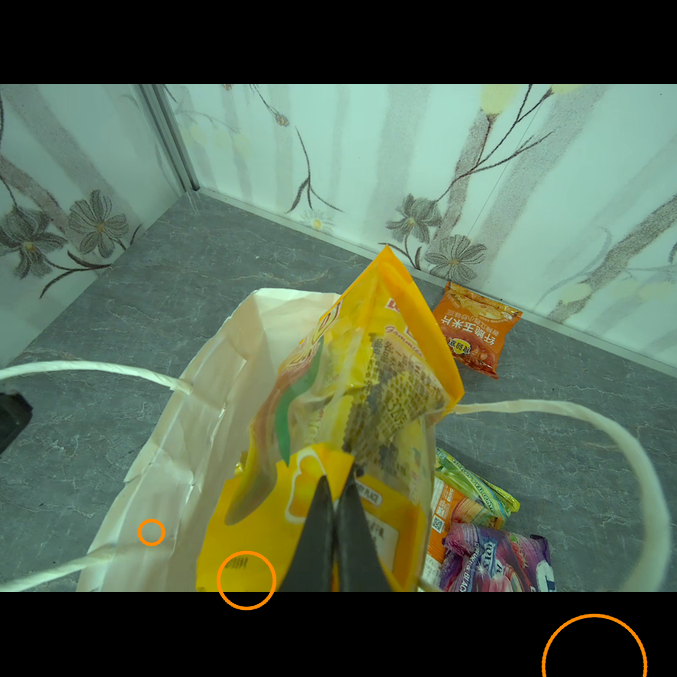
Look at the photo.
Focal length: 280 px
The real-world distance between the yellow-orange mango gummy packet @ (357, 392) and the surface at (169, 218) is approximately 64.1 centimetres.
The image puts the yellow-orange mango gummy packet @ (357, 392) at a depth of 10.2 centimetres.
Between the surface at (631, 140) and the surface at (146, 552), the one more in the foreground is the surface at (146, 552).
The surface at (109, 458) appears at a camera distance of 38.3 centimetres.
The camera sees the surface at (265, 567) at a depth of 9.7 centimetres.
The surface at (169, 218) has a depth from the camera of 57.6 centimetres.
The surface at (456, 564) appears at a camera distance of 28.9 centimetres.
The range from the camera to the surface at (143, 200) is 56.9 centimetres.
